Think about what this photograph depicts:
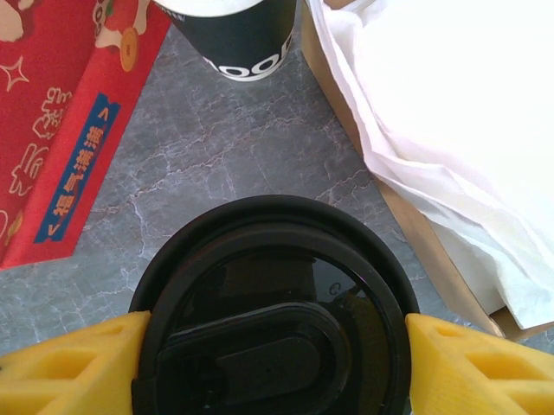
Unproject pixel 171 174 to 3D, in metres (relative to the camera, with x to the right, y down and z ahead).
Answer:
(-0.077, -0.022, 0.240)

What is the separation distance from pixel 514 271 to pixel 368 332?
0.12m

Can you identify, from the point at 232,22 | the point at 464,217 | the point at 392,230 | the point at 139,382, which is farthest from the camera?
the point at 392,230

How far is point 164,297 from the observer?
8.1 centimetres

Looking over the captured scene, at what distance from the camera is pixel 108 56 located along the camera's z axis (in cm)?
19.6

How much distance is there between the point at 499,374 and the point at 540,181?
0.15 m

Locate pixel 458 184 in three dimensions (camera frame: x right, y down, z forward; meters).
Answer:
(0.060, -0.007, 0.114)

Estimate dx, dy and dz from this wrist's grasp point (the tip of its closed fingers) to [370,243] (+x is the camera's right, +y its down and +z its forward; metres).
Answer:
(0.025, -0.024, 0.002)

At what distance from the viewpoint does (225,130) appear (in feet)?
0.78

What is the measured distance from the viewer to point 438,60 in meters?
0.20

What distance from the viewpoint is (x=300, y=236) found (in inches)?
3.33

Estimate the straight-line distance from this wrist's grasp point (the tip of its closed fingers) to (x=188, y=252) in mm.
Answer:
34

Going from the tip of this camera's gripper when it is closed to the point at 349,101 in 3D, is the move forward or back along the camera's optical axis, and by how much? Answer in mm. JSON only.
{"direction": "forward", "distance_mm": 44}

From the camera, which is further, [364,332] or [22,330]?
[22,330]

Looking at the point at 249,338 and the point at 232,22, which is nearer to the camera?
the point at 249,338

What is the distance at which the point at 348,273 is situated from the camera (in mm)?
86

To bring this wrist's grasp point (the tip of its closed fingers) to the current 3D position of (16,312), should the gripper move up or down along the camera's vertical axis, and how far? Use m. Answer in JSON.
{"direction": "down", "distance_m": 0.043}

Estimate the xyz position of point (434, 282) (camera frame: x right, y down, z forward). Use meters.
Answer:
(0.100, 0.051, 0.219)

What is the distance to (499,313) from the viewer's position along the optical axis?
17.8cm

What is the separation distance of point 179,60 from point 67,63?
0.09 meters

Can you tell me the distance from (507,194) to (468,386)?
0.16 meters

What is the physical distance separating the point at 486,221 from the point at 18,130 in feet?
0.65

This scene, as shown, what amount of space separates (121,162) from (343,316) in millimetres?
212

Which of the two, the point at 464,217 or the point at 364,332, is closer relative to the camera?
the point at 364,332

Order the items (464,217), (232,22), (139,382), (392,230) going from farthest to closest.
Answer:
(392,230) > (232,22) > (464,217) > (139,382)

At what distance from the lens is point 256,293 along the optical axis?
0.09 meters

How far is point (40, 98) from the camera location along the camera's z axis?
160mm
